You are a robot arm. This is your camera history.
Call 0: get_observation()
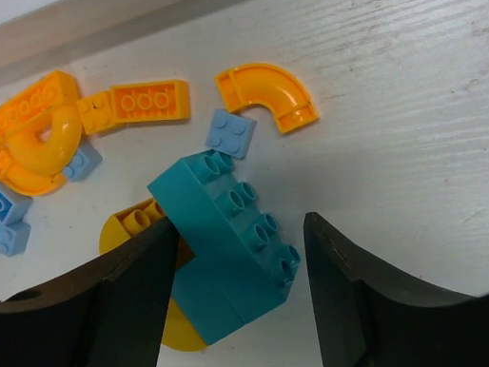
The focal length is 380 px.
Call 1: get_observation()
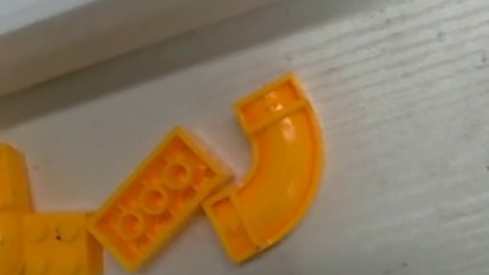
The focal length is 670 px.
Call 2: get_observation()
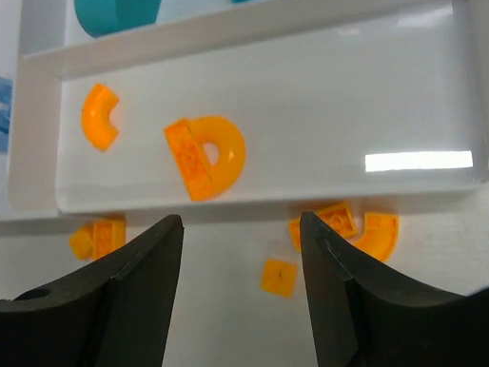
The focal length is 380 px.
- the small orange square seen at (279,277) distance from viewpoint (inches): 7.5
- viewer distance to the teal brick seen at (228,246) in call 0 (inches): 5.2
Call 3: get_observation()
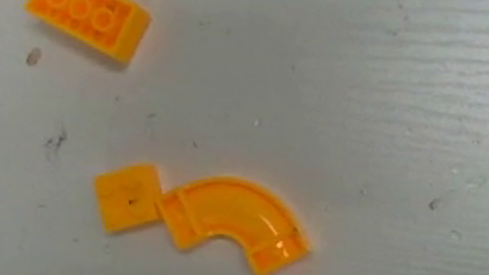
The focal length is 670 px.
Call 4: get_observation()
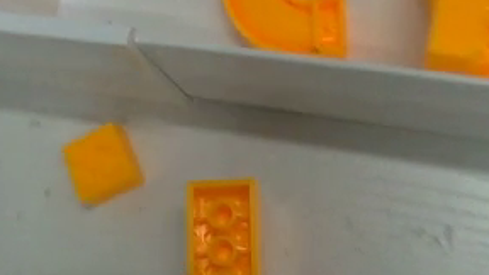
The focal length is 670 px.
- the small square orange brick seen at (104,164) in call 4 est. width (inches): 0.7
